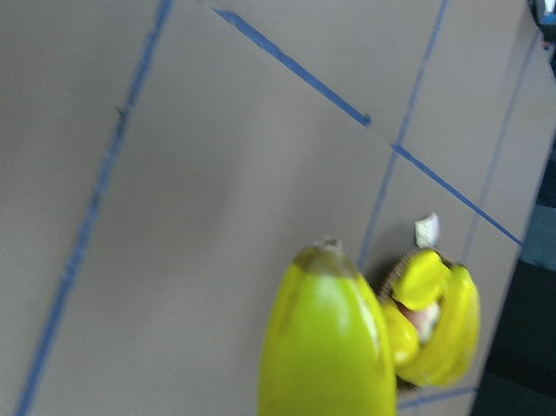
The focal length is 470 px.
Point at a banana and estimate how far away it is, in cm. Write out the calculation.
Location: (327, 361)
Opposite edges: (266, 335), (386, 335)
Span in pixels = 386 - 266 = 120 px
Actual span: about 4.2 cm
Depth = focal length * actual span / span in pixels = 470 * 4.2 / 120 = 16.4 cm
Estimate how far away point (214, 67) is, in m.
0.389
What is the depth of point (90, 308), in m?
0.354
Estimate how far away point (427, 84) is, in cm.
67.1
